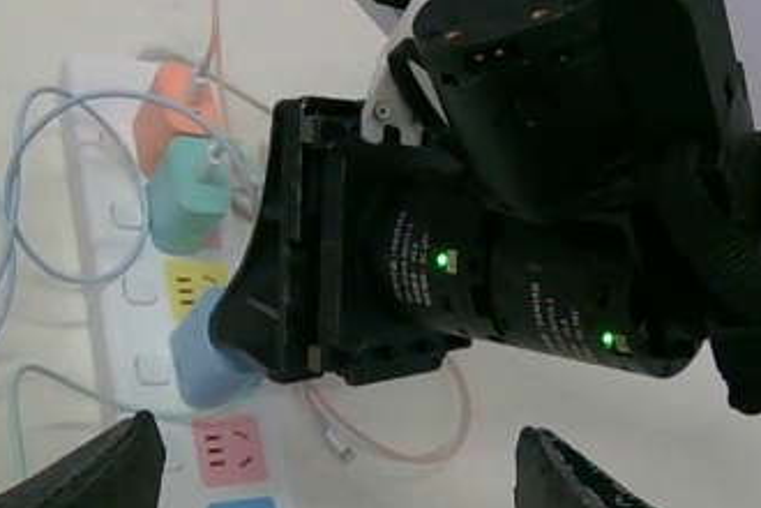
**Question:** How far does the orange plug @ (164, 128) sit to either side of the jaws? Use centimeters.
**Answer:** It comes to 10.1 centimeters left.

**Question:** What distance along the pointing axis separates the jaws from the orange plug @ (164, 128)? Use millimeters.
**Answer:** The orange plug @ (164, 128) is 282 millimeters ahead.

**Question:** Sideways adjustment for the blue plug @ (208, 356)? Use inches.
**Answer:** That's 2.7 inches left.

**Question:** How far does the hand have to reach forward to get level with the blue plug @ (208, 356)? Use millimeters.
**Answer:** I'd say 163 millimeters.

